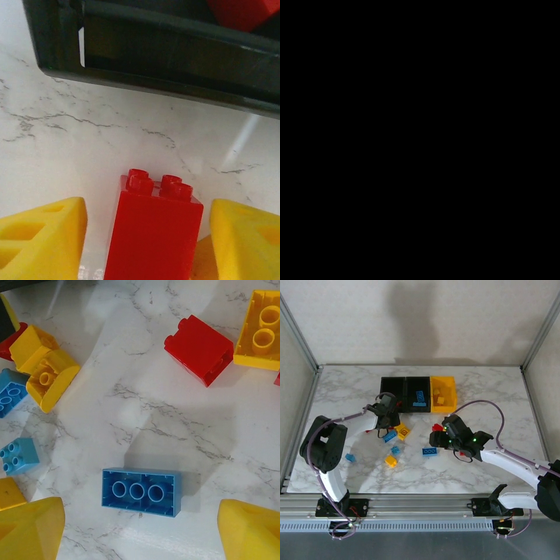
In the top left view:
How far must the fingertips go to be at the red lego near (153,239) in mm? 14 millimetres
